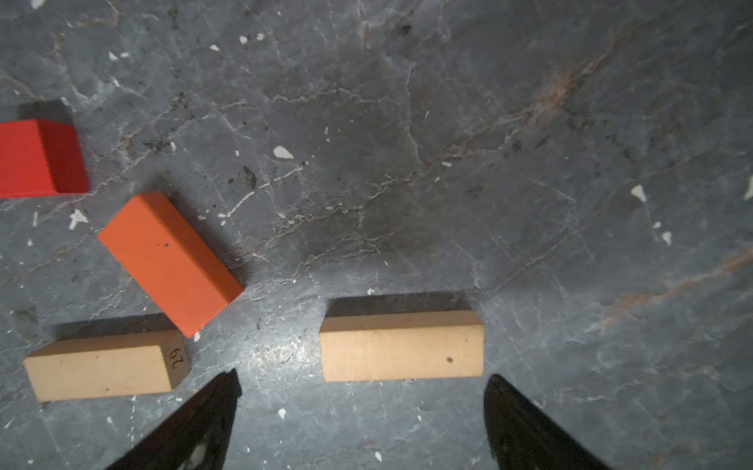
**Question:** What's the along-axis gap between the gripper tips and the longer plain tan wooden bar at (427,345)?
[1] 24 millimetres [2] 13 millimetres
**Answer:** 1

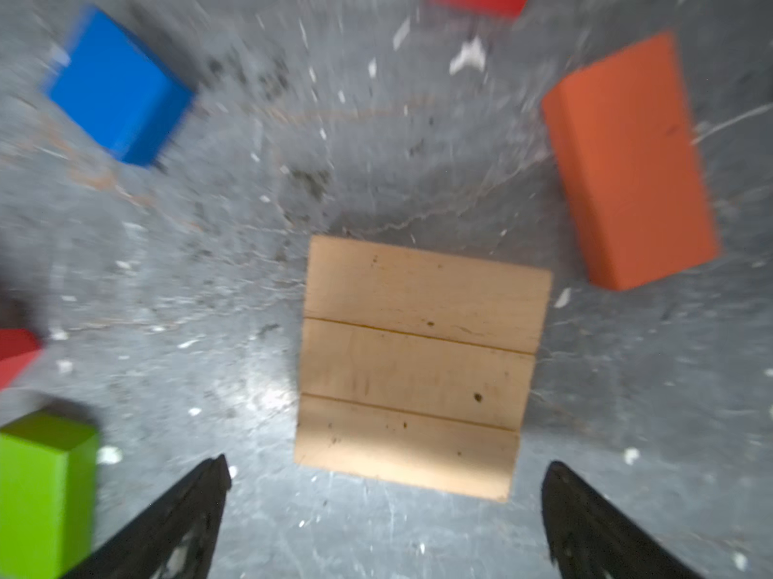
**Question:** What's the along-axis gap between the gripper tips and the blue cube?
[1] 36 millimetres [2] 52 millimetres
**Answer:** 2

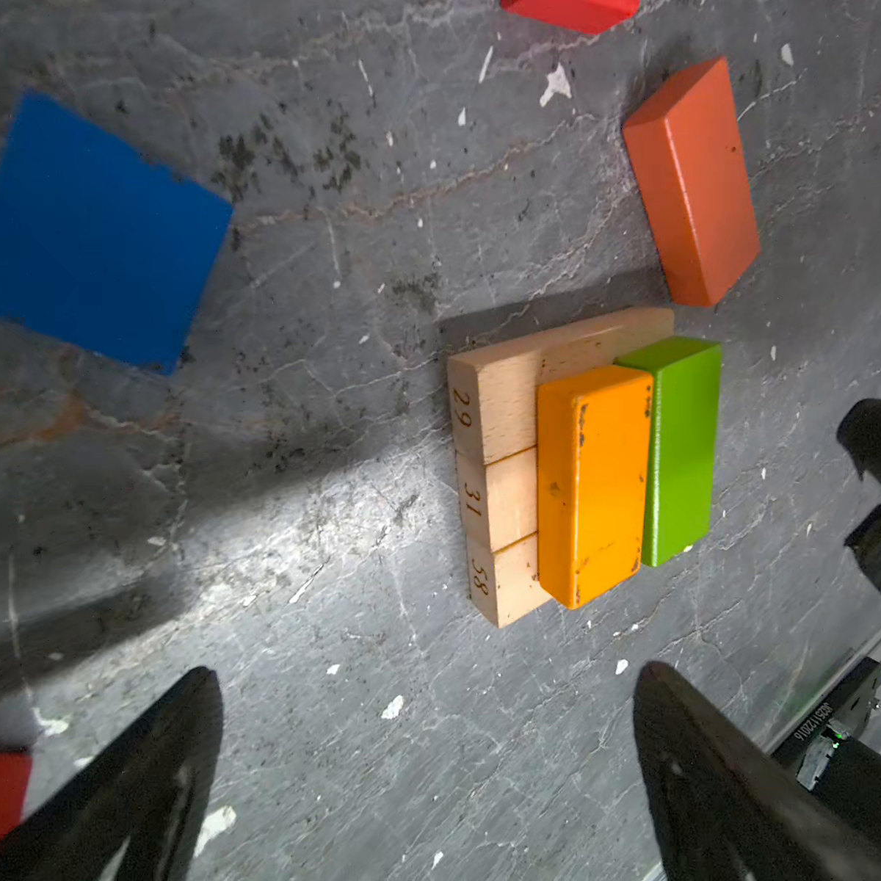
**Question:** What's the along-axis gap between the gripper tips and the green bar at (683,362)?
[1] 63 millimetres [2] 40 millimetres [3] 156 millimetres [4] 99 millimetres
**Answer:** 1

